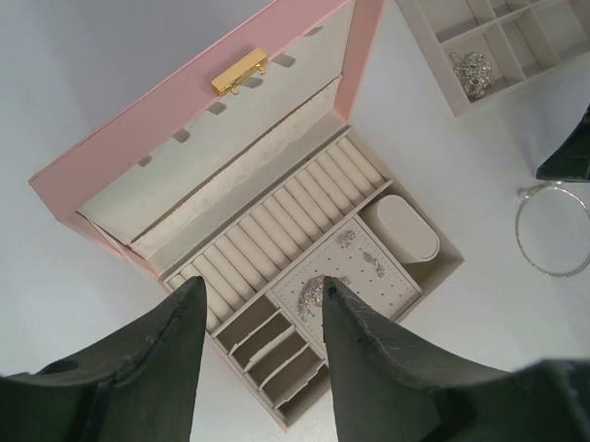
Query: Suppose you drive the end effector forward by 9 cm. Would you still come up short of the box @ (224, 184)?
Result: Yep
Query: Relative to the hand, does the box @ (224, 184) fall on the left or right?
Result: Left
